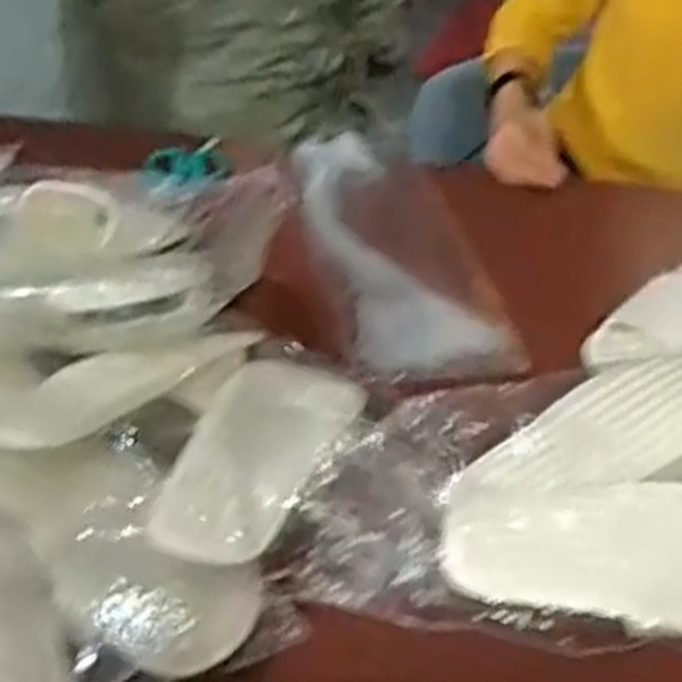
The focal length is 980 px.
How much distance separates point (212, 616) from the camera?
570 mm

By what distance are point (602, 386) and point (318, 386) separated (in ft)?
0.670

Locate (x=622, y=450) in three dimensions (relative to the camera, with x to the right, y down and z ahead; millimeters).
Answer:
(186, 73, 630)

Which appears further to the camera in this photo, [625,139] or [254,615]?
[625,139]

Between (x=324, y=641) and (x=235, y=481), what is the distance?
111 mm

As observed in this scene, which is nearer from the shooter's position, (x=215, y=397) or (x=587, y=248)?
(x=215, y=397)

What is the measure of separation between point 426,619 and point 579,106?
0.896 meters

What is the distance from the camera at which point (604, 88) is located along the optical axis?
1227 mm

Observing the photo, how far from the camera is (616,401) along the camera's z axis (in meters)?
0.661

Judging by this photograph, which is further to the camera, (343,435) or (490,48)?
(490,48)

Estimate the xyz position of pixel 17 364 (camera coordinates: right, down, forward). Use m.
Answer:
(-0.235, 0.018, 0.743)

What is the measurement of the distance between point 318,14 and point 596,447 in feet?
7.460

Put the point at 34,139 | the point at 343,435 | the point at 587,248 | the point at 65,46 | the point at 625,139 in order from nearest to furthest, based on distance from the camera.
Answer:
1. the point at 343,435
2. the point at 587,248
3. the point at 34,139
4. the point at 625,139
5. the point at 65,46

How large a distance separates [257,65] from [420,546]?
2.330 metres

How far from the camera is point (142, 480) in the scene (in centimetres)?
61.1

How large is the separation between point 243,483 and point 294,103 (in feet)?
7.702

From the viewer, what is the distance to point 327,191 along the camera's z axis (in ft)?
3.327

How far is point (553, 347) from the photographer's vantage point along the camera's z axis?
835 mm

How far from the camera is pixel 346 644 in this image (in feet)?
1.969

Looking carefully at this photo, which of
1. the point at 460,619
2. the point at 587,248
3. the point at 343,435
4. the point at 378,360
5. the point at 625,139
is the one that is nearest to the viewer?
the point at 460,619

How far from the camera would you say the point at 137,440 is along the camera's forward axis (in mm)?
631

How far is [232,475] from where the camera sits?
1.995 ft

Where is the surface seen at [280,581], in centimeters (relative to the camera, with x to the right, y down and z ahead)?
(-3.6, 14.3, 58.6)
